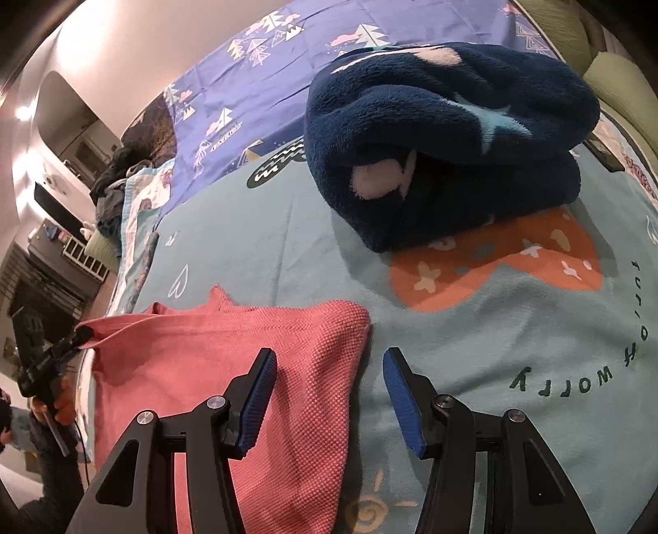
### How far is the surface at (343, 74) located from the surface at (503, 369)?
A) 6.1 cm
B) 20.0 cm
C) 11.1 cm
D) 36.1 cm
B

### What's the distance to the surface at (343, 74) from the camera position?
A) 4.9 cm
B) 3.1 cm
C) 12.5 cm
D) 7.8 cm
C

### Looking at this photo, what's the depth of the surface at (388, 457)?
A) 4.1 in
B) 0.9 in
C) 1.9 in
A

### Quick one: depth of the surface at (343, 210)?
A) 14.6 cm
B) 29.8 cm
A

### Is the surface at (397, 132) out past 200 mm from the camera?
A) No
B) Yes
A

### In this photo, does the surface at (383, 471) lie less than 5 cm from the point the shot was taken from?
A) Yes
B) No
B

